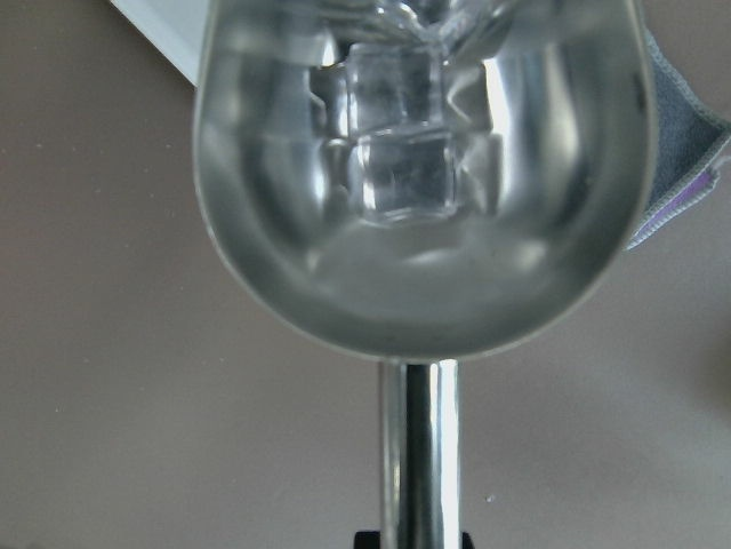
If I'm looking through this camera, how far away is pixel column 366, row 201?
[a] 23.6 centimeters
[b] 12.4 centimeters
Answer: b
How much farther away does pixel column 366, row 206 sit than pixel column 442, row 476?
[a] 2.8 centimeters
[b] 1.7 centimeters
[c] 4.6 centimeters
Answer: c
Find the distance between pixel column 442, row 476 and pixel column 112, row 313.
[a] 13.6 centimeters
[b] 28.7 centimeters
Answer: b
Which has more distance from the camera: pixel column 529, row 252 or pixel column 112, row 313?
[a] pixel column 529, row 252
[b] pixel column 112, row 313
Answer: b
